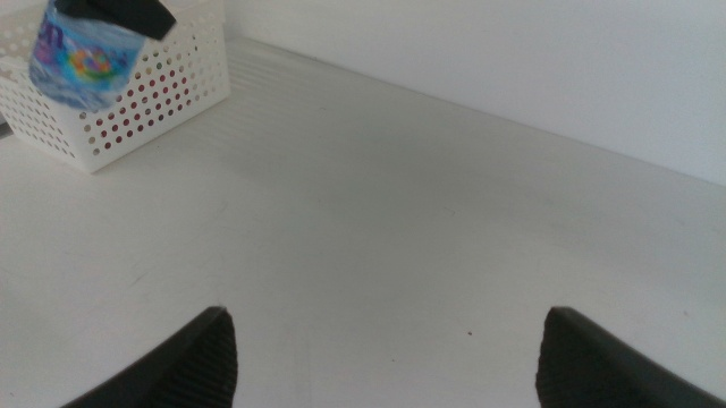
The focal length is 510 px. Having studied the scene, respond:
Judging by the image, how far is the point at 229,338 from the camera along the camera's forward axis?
4.45 inches

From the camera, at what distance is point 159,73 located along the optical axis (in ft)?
2.062

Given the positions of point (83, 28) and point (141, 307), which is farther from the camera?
point (141, 307)

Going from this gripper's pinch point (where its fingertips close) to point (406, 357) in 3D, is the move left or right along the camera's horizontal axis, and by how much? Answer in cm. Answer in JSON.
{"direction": "right", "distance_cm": 2.9}

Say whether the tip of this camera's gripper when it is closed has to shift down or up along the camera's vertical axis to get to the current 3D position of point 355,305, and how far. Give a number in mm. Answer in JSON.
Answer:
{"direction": "down", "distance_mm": 60}

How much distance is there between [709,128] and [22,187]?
0.774 meters

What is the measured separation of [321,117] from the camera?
70.7 centimetres

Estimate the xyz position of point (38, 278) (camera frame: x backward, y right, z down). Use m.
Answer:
(-0.487, -0.307, 0.071)

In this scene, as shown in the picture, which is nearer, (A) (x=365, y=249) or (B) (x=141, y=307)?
(B) (x=141, y=307)

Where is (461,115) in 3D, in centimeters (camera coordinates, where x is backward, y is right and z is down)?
(-71.6, 13.7, -12.3)

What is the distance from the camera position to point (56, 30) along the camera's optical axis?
0.350 metres

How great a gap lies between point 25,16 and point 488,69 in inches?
23.38

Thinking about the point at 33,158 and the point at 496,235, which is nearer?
the point at 496,235

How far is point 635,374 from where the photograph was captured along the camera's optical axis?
85 mm

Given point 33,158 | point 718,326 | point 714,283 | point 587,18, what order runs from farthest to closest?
point 33,158 → point 587,18 → point 714,283 → point 718,326

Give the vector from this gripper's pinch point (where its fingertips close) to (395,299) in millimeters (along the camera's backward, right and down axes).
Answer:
(-345, 23, 56)

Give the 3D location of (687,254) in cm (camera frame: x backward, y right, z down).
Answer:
(-49.9, 31.5, 5.0)

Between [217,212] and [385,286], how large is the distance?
207 mm

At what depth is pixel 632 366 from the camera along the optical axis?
0.088m

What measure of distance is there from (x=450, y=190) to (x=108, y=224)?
0.373 m

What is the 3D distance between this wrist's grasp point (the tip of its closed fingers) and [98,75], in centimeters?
34.7

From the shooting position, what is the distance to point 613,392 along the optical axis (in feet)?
0.288

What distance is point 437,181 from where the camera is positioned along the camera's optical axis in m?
0.596

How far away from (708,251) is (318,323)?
1.259ft

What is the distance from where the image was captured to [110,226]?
544mm

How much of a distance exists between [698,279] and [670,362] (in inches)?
4.31

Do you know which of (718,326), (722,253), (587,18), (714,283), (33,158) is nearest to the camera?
(718,326)
